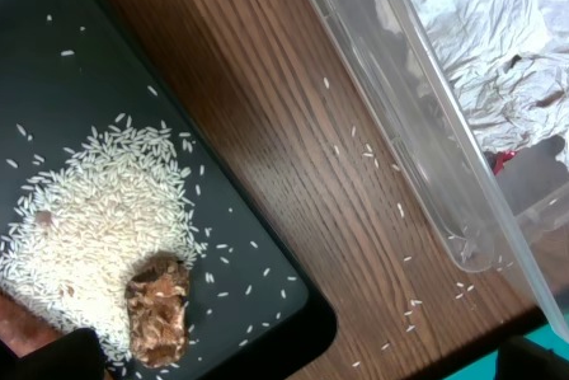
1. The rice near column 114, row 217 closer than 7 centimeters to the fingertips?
no
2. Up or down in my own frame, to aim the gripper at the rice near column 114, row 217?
down
